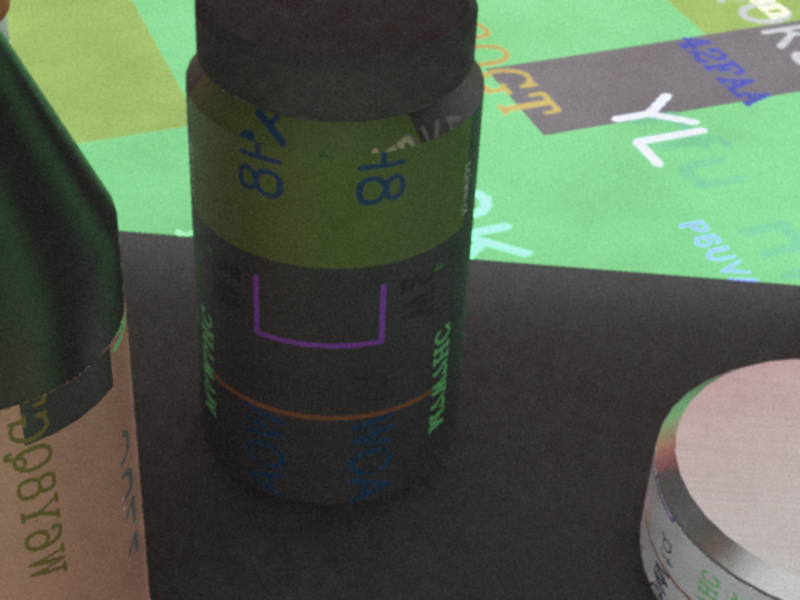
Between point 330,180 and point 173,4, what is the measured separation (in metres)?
0.34

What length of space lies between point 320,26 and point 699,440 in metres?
0.13

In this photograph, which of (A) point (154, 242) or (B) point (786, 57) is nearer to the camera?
(A) point (154, 242)

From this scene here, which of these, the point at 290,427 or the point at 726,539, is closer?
the point at 726,539

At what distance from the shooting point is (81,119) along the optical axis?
559 millimetres

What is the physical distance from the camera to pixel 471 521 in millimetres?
382

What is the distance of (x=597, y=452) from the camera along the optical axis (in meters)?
0.40

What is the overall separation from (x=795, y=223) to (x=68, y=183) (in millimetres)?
332

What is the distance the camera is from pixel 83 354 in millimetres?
257

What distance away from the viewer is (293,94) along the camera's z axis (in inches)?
12.30

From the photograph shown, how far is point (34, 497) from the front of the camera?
0.26 meters

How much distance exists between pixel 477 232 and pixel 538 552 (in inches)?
6.34

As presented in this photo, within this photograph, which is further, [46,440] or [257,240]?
[257,240]

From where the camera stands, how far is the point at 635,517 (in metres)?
0.39

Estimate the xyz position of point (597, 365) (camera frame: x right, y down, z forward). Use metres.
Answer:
(0.055, 0.018, 0.432)

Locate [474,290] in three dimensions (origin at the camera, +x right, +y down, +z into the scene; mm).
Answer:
(22, -3, 458)

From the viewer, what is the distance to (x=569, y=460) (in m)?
0.40
